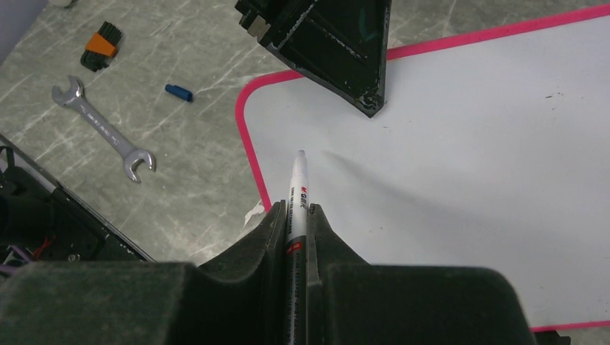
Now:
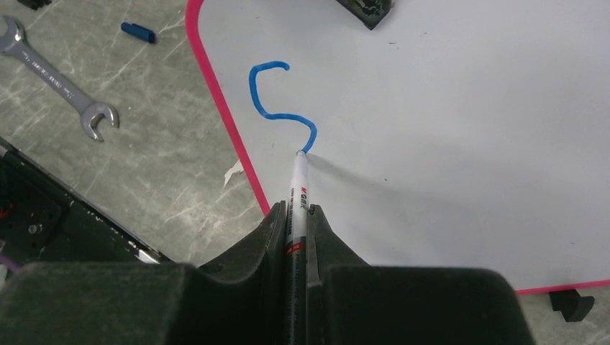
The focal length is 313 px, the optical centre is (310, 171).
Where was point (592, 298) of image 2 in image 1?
[569, 338]
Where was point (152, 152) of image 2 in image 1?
[182, 194]
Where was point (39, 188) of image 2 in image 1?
[80, 222]
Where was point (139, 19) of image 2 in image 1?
[180, 81]
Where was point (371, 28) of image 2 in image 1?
[370, 117]
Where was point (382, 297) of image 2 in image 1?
on the gripper
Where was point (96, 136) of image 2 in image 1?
[134, 178]
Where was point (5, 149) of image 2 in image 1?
[54, 186]
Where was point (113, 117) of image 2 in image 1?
[151, 162]
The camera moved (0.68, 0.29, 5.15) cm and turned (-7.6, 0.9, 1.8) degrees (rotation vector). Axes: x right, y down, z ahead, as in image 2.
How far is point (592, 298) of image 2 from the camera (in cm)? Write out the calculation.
Match in image 1: (569, 338)
Lens distortion: small
Without the rotation = (569, 338) rotated by (7.6, -0.9, -1.8) degrees = (551, 279)
Parallax in x = 551 − 592 = -41 px
Pixels from centre = 551 − 310 = 241 px
Depth = (focal length × move right − pixels from centre × move ahead) / parallax = (313 × 0.68 − 241 × 5.15) / (-41) = (212.84 − 1241.15) / (-41) = -1028.31 / (-41) = 25.1 cm
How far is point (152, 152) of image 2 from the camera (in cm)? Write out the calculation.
Match in image 1: (182, 194)
Lens distortion: small
Without the rotation = (182, 194) rotated by (7.6, -0.9, -1.8) degrees = (177, 157)
Parallax in x = 177 − 152 = 25 px
Pixels from centre = 177 − 310 = -133 px
Depth = (focal length × move right − pixels from centre × move ahead) / parallax = (313 × 0.68 − (-133) × 5.15) / 25 = (212.84 − (-684.95)) / 25 = 897.79 / 25 = 35.9 cm
